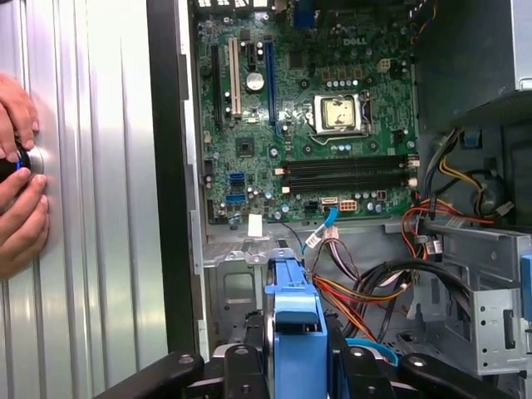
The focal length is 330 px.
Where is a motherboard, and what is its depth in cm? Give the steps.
Pixel: (307, 108)
Opposite edges: (201, 119), (413, 110)
Size in the image = sqrt((413 - 201)**2 + (119 - 110)**2) = 212 px
Actual size ~ 24.8 cm
Distance = focal length * actual size / size in the image = 330 * 24.8 / 212 = 38.6 cm
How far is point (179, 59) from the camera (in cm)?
22.5
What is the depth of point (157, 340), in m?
0.40
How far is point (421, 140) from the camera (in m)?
0.39
